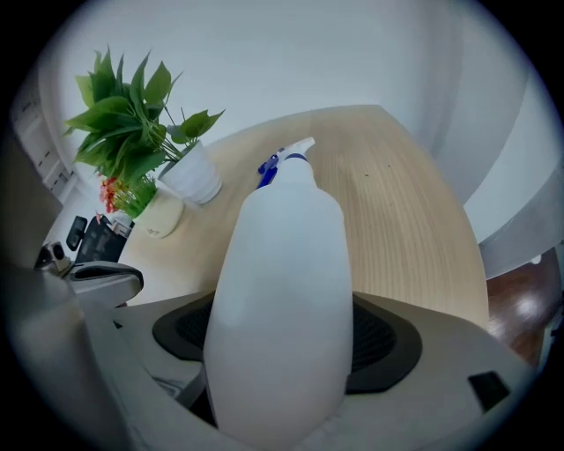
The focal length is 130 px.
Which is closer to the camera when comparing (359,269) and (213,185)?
(359,269)

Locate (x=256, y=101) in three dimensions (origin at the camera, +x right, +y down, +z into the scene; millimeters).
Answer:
(-98, -474, 398)

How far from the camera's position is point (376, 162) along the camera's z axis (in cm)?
18.4

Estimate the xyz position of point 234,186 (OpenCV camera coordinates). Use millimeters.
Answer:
(-102, -83, 271)

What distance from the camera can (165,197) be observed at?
253 millimetres

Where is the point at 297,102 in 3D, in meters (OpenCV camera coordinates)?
(0.055, -0.448, 0.384)

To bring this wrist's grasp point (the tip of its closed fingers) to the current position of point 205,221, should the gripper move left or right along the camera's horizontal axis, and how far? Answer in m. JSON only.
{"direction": "left", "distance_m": 0.147}

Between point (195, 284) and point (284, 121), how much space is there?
52.9 centimetres

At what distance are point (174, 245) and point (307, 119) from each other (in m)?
0.503

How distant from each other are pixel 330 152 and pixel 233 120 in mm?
497

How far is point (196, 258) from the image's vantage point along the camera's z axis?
206 millimetres

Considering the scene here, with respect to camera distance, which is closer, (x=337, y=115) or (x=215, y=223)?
(x=215, y=223)

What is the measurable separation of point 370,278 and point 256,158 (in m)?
0.325

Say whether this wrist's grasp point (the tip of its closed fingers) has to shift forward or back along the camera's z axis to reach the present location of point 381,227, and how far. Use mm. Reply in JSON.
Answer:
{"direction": "forward", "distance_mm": 28}

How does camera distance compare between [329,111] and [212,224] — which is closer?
[212,224]

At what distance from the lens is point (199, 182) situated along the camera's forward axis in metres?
0.236

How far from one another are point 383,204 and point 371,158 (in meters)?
0.105

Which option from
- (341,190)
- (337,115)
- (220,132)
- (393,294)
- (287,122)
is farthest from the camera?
(220,132)

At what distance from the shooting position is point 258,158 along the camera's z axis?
29.9cm

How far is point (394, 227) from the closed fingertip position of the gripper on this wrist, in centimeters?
14.8

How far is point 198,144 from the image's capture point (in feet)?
0.693

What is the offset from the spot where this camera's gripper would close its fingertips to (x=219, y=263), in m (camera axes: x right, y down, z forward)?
(-0.087, 0.005, 0.078)

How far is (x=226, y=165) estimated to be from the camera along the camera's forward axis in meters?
0.344

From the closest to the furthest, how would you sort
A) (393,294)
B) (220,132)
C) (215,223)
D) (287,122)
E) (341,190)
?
(393,294) < (341,190) < (215,223) < (287,122) < (220,132)

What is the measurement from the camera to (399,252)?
115mm

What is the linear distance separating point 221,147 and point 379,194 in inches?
21.45

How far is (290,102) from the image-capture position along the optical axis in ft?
1.274
